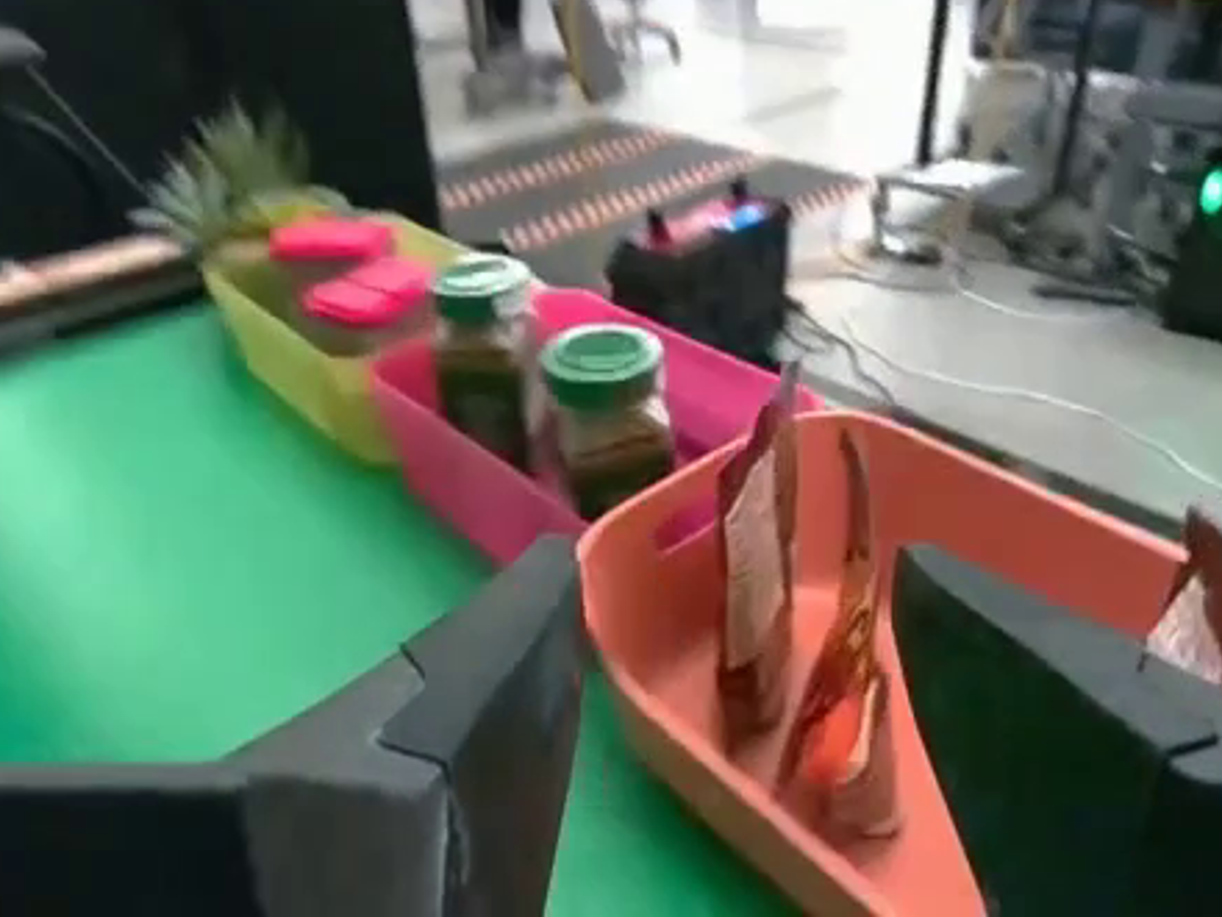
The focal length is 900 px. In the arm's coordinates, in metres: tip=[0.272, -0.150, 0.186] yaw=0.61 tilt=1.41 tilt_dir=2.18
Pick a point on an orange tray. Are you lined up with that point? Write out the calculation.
Orange tray: pixel (1012, 543)
Spot straight below the gripper: below the image
Gap right in the image ≈ 0.110 m
Gap up in the image ≈ 0.166 m
Image right, in the arm's axes = (cos(yaw), sin(yaw)) = (cos(0.61), sin(0.61)) = (0.820, 0.573)
Image up, in the arm's axes = (-sin(yaw), cos(yaw)) = (-0.573, 0.820)
Move = gap right × image right + gap up × image up = 0.110 × (0.820, 0.573) + 0.166 × (-0.573, 0.820) = (-0.005, 0.199) m
Target = tip + move = (0.272, -0.150) + (-0.005, 0.199) = (0.267, 0.049) m
Distance to move = √((-0.005)² + 0.199²) = 0.199 m
Lined up (within 0.02 m)? 0.199 ≥ 0.02, so no
